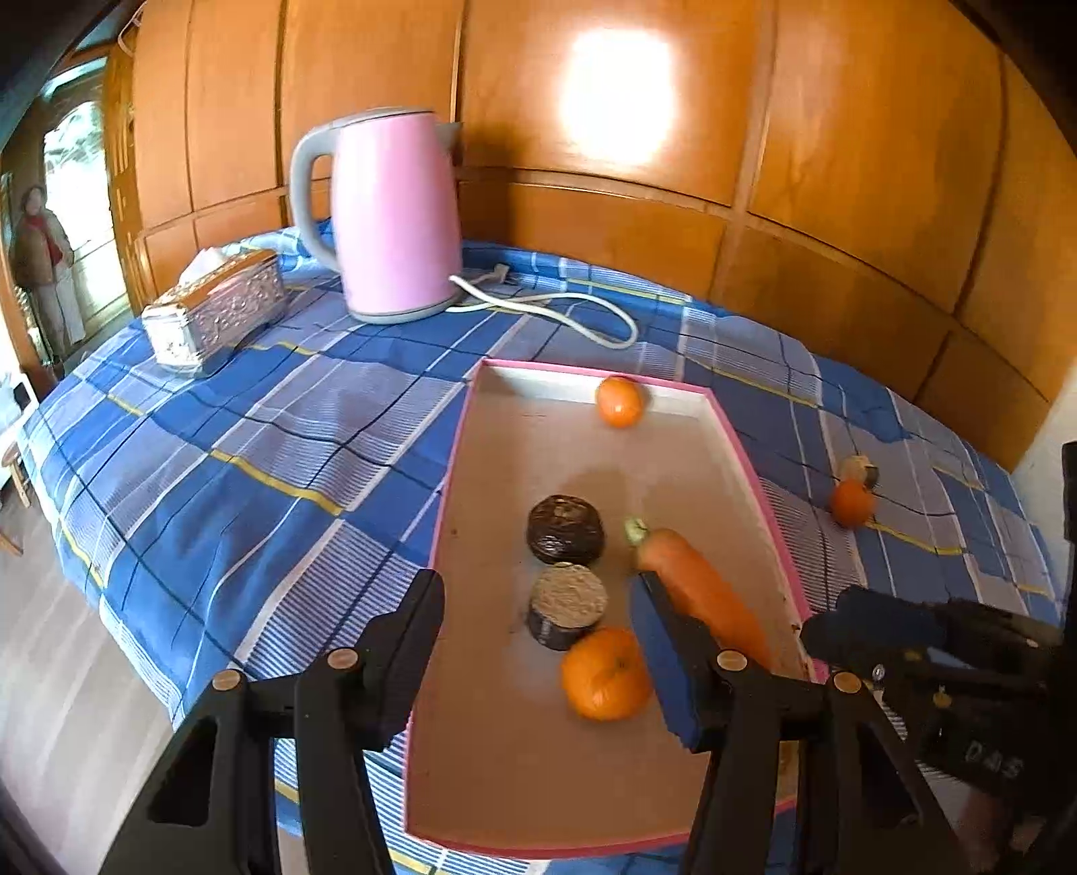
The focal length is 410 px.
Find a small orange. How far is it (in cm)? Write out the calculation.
Position in the image: (618, 399)
Edges: (619, 376), (619, 427)
Size in pixels = 427 − 376 = 51 px
Actual size ≈ 3.9 cm
Depth = focal length × actual size ÷ size in pixels = 410 × 3.9 ÷ 51 = 31.4 cm
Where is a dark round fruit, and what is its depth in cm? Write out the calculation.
Position in the image: (563, 523)
Edges: (527, 528), (603, 531)
Size in pixels = √((603 − 527)² + (531 − 528)²) = 76 px
Actual size ≈ 4.0 cm
Depth = focal length × actual size ÷ size in pixels = 410 × 4.0 ÷ 76 = 21.6 cm
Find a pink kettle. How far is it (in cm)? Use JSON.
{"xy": [394, 259], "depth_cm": 38.0}
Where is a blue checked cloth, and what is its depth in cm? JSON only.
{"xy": [241, 515], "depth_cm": 22.1}
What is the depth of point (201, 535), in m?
0.205
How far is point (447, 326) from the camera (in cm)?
41.9
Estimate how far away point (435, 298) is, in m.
0.429
